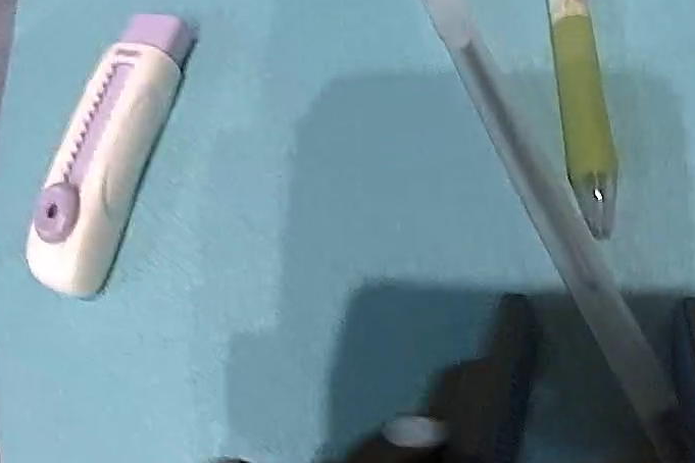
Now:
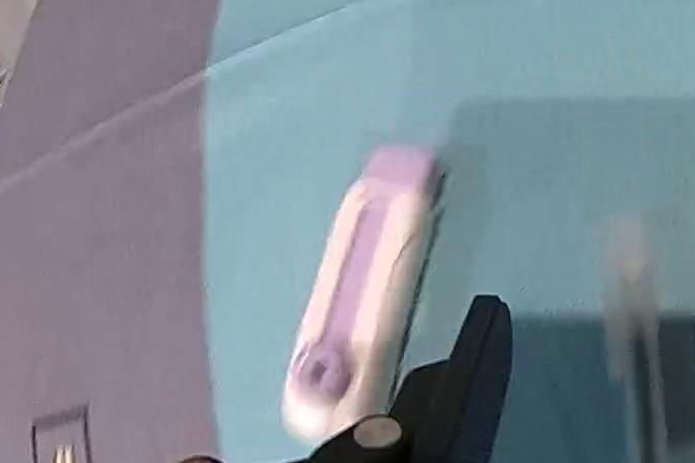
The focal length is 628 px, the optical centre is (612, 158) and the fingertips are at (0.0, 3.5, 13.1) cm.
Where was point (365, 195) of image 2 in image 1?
[118, 55]
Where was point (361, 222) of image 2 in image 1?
[110, 79]
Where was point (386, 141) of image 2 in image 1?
[149, 10]
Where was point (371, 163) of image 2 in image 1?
[130, 28]
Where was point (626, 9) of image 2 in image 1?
out of view
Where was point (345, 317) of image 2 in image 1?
[83, 163]
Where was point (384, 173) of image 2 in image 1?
[138, 36]
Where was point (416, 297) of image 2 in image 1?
[155, 145]
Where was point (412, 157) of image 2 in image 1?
[164, 21]
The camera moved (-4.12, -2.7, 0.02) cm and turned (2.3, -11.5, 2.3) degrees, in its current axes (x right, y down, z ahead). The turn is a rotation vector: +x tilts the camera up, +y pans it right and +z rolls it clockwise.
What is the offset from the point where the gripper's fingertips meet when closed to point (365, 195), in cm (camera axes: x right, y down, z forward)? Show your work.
Same point in image 1: (118, 55)
Lens distortion: too large to triangulate
Estimated depth ≈ 15.3 cm
Right of the camera ≈ -6.4 cm
Down from the camera ≈ 1.0 cm
Offset = (right, down, depth) − fingertips = (-6.4, 1.0, 15.3) − (0.0, 3.5, 13.1) = (-6.4, -2.5, 2.2) cm
Between the fingers? no
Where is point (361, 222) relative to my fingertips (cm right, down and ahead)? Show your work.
Same point in image 1: (110, 79)
Lens distortion: too large to triangulate
Estimated depth ≈ 14.9 cm
Right of the camera ≈ -6.3 cm
Down from the camera ≈ 1.6 cm
Offset = (right, down, depth) − fingertips = (-6.3, 1.6, 14.9) − (0.0, 3.5, 13.1) = (-6.3, -1.9, 1.8) cm
Between the fingers? no
